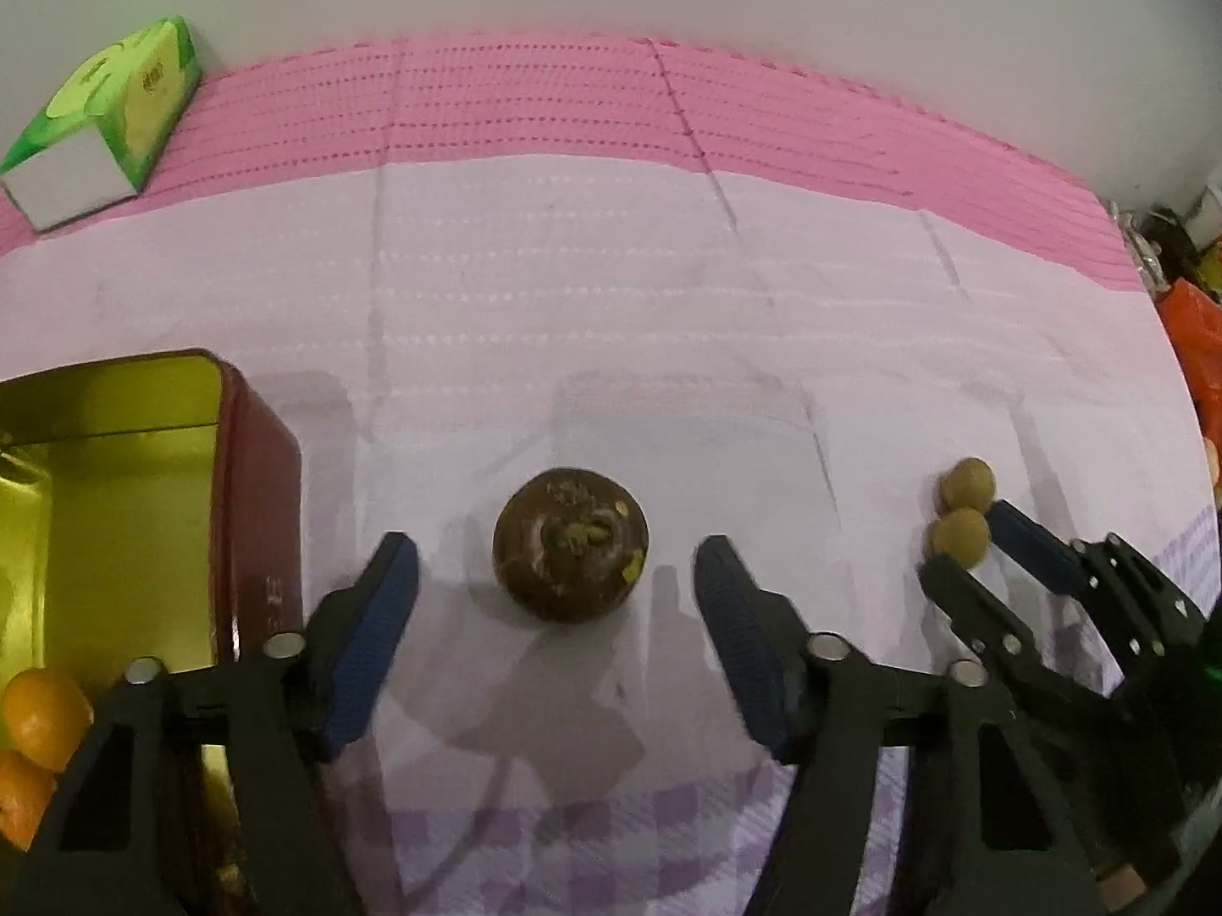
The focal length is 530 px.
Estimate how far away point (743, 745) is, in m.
0.124
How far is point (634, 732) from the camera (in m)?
0.125
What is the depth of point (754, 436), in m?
0.168
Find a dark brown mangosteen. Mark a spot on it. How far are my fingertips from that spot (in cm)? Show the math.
Where the fingertips would meet: pixel (552, 545), depth ≈ 13.1 cm
Dark brown mangosteen: pixel (570, 558), depth ≈ 12.4 cm
Forward = object depth - fingertip depth = 12.4 - 13.1 = -0.7 cm
Right of the fingertips ≈ 0.4 cm
Down from the fingertips ≈ 0.1 cm
Total distance = √(forward² + right² + down²) = √((-0.7)² + 0.4² + 0.1²) = 0.8 cm
